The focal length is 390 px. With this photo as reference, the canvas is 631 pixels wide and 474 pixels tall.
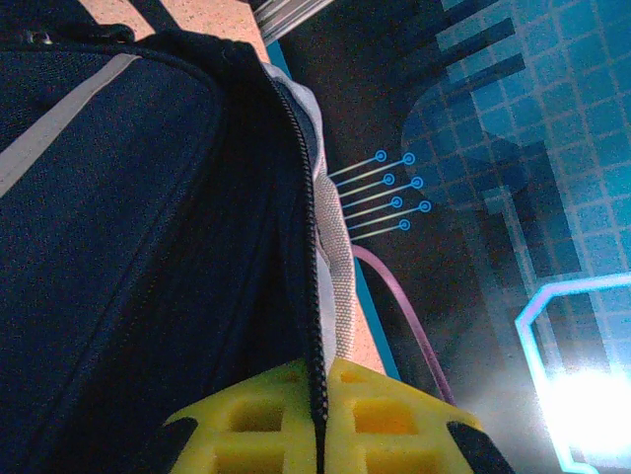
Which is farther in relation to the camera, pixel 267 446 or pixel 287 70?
pixel 287 70

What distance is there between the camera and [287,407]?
68mm

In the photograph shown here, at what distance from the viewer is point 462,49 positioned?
0.487 metres

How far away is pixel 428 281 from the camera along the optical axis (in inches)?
23.77

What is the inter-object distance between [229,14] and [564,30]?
0.412 m

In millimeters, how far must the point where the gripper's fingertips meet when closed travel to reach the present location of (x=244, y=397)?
27

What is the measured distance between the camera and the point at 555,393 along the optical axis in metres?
0.560

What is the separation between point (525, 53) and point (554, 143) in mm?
114

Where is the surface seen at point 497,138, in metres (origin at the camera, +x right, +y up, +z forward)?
(0.238, 0.128, 0.499)

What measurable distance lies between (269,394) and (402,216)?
21.40 inches

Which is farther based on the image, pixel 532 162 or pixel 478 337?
pixel 478 337

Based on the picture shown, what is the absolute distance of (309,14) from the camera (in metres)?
0.559

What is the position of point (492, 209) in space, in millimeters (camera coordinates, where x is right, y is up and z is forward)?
(244, 37, 527)

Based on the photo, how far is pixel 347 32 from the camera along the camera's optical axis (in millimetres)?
547

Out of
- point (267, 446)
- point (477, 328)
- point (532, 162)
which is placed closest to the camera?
point (267, 446)

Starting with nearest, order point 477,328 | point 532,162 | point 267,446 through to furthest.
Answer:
point 267,446 < point 532,162 < point 477,328

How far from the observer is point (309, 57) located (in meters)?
0.586

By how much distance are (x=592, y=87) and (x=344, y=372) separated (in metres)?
0.515

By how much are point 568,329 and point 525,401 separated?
5.60 inches

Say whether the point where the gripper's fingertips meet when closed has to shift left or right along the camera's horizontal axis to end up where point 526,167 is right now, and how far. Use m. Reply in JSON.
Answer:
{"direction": "right", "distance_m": 0.272}

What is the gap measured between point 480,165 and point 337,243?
0.479 m

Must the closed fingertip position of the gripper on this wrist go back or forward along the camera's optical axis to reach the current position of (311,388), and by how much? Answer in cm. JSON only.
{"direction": "back", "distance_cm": 2.3}

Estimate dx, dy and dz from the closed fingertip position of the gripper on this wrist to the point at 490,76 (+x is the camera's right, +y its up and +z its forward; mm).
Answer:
(220, 236, 388)

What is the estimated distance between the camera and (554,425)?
57.5 centimetres

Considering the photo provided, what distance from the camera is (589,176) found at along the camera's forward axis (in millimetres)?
463

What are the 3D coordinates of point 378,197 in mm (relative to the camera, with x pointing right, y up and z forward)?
(98, 62, 602)

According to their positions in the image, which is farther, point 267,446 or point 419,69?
point 419,69
